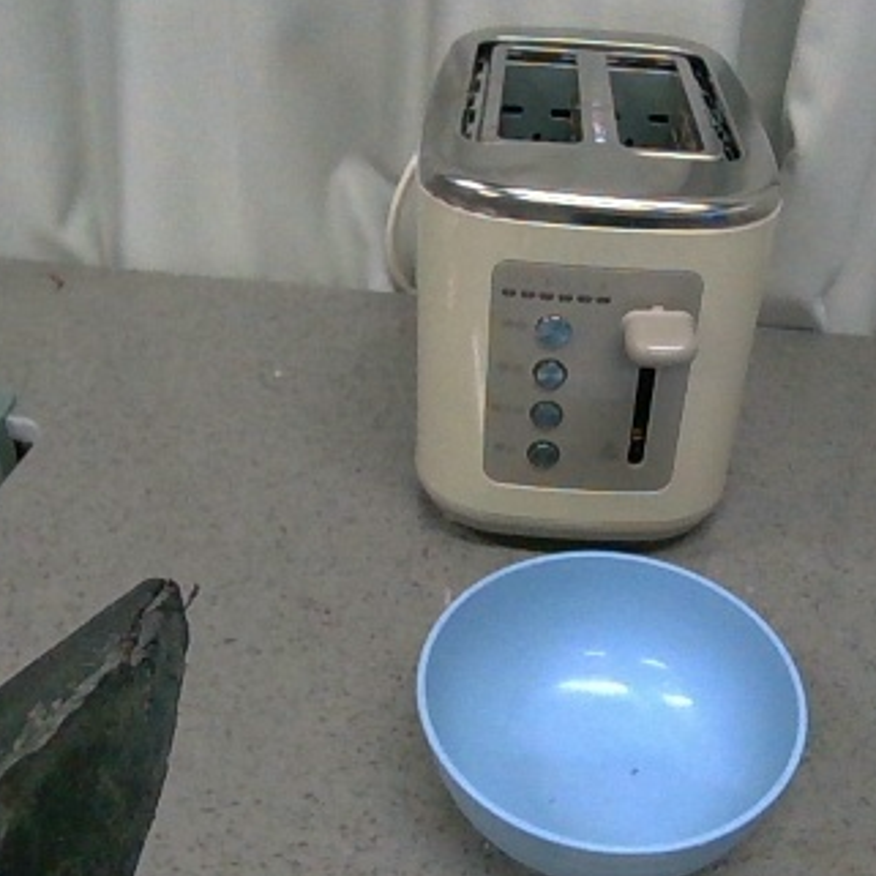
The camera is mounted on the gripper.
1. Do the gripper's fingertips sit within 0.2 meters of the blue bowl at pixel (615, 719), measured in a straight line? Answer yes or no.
no
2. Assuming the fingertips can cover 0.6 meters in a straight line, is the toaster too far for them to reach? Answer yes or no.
no
